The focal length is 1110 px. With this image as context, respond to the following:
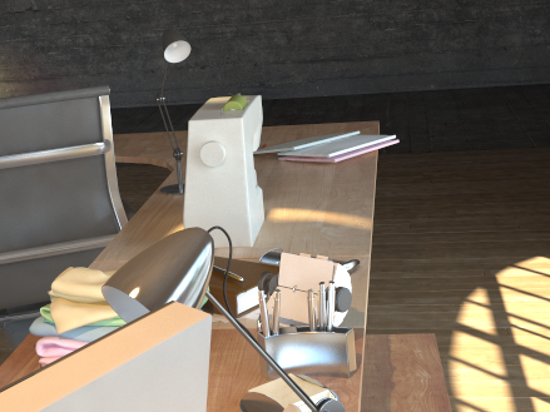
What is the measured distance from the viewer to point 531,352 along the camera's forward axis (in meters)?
3.62

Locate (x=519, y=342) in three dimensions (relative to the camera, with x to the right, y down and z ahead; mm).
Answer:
(762, 420, 3708)

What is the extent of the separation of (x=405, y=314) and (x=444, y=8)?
5.78m

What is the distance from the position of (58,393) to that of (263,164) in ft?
7.98

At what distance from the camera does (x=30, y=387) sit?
23.7 inches

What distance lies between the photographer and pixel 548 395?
3315mm

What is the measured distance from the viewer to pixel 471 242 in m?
4.81

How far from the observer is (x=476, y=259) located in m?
4.57

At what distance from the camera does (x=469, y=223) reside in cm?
510

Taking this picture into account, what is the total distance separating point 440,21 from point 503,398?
6.45 metres

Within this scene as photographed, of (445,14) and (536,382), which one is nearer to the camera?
(536,382)

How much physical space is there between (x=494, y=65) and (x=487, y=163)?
3366 millimetres

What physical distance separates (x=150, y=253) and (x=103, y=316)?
2.85 feet

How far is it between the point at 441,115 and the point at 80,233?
5.79 m

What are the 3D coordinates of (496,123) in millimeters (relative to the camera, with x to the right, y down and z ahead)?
(1512, -579, 7826)

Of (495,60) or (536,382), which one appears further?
(495,60)

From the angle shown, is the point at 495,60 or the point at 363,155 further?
the point at 495,60

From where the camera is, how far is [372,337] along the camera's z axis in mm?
2209

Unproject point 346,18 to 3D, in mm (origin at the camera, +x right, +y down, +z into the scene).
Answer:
(613, -1597, 9440)

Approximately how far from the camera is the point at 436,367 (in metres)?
2.05

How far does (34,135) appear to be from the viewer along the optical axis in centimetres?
271

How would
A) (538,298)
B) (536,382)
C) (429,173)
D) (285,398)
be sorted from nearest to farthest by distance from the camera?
(285,398) < (536,382) < (538,298) < (429,173)

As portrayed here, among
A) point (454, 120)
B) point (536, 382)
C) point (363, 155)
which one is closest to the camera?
point (363, 155)
